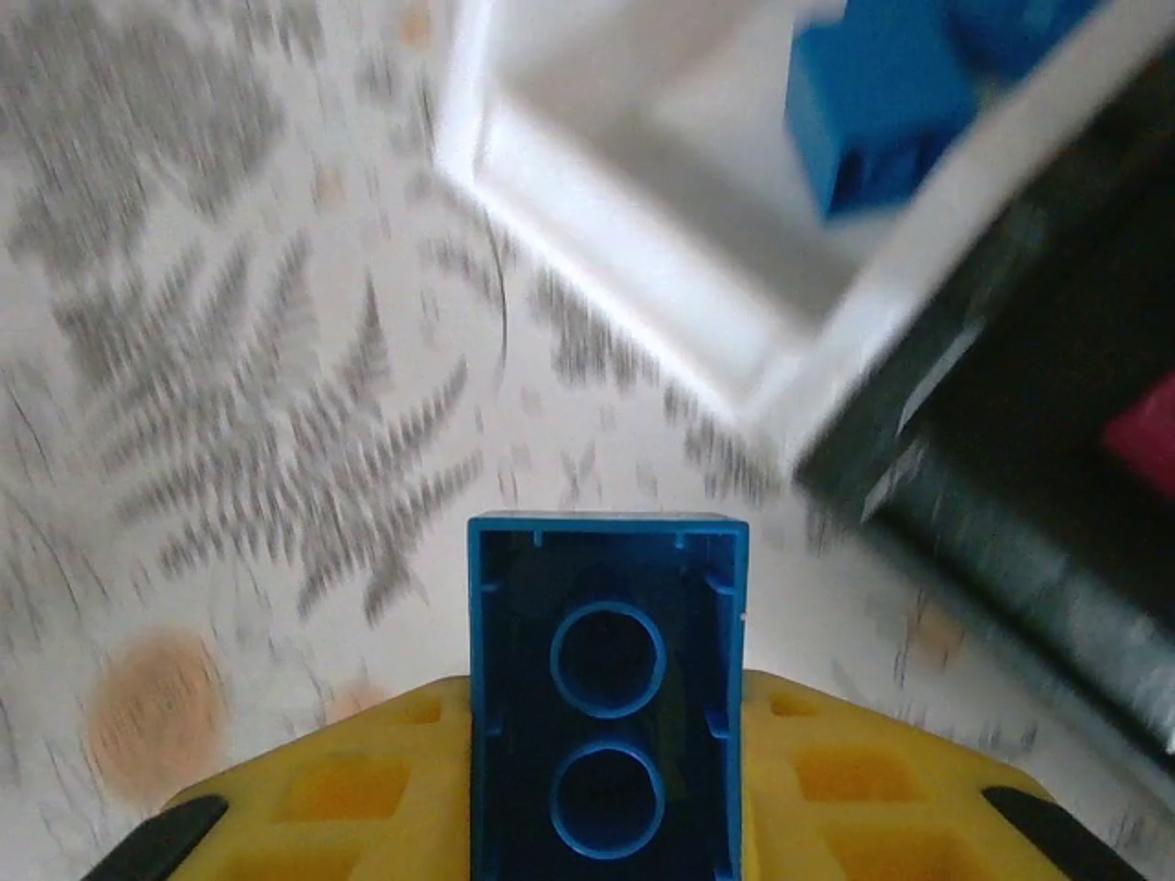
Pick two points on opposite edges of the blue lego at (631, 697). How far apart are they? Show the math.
Real span ≈ 3.0 cm
Opposite edges: (472, 697), (740, 697)
Span in the image = 740 − 472 = 268 px
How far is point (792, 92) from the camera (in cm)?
18.9
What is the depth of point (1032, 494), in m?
0.125
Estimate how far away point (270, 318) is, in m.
0.216
